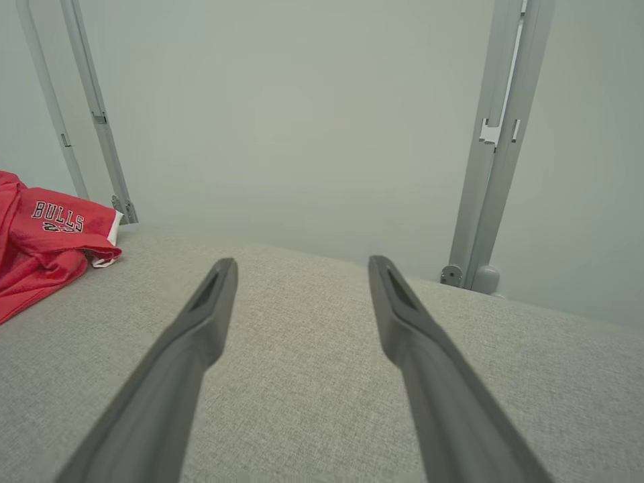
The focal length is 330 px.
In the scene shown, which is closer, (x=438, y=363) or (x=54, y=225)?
(x=438, y=363)

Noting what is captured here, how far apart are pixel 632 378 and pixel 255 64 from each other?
0.708 meters

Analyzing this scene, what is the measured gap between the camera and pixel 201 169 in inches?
32.72

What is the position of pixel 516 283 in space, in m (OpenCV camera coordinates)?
(0.352, 0.076, 0.630)

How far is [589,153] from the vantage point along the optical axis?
50.7 centimetres

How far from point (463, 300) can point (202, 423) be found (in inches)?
10.66

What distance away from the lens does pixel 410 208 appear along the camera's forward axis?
64.4cm

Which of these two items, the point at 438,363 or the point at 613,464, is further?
the point at 613,464

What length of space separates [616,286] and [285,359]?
1.919 ft

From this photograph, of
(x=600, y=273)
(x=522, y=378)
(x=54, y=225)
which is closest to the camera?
(x=522, y=378)

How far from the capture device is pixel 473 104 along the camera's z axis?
0.536m

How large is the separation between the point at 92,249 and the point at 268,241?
0.474 m

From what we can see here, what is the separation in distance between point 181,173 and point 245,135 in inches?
10.01

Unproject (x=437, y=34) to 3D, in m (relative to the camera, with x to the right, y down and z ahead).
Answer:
(0.176, -0.316, 0.515)

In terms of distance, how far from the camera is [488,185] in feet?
1.909

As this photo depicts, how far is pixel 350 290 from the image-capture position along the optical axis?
0.356m

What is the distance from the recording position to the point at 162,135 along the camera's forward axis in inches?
33.15

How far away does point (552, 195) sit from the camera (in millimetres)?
550

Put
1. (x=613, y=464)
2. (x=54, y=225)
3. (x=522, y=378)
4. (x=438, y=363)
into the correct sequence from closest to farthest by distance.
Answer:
(x=438, y=363), (x=613, y=464), (x=522, y=378), (x=54, y=225)

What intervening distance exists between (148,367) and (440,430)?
0.059m

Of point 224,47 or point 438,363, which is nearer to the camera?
point 438,363

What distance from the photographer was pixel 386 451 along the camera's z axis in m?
0.199

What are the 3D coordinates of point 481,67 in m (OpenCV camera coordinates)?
(0.239, -0.261, 0.511)
